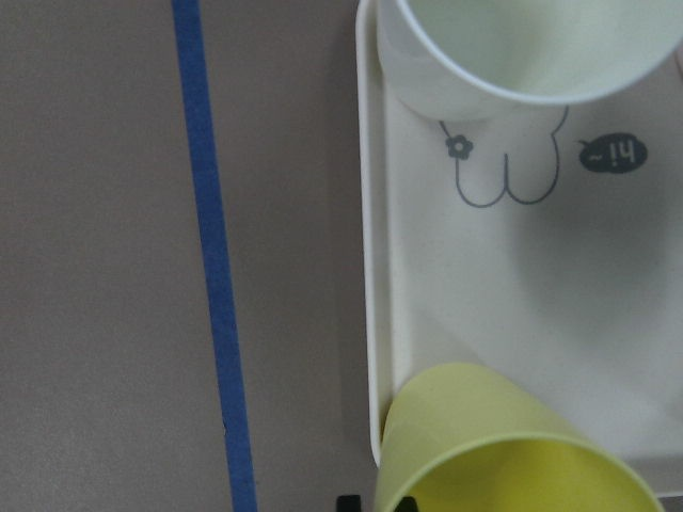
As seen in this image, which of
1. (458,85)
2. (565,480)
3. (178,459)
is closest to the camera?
(458,85)

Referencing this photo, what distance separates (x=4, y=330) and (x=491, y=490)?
19.9 cm

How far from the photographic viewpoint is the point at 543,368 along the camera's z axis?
205 millimetres

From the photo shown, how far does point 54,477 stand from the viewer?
0.650 feet

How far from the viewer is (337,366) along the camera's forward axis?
0.662 ft

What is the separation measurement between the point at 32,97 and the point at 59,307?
0.080 meters

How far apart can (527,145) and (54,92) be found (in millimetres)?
181

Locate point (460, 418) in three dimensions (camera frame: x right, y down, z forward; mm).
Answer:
(36, 49, 152)

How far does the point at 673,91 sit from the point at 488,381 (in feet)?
0.451

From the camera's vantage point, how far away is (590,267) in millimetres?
202

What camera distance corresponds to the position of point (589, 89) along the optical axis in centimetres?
12.1

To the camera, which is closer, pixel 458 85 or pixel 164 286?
pixel 458 85

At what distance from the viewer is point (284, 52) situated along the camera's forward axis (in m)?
0.188

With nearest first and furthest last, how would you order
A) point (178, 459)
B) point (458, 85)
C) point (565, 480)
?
point (458, 85), point (565, 480), point (178, 459)

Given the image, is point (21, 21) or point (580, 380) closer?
point (21, 21)

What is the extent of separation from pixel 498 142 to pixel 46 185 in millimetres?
174

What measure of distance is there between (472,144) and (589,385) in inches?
4.40

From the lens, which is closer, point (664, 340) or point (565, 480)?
point (565, 480)

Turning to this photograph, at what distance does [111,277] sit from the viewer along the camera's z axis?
0.192 metres

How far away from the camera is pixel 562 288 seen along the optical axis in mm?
202

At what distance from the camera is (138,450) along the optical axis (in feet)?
0.654

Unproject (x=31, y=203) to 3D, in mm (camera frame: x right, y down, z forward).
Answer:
(-118, -21, 188)

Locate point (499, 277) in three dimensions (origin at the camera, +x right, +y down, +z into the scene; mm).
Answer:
(64, 8, 200)
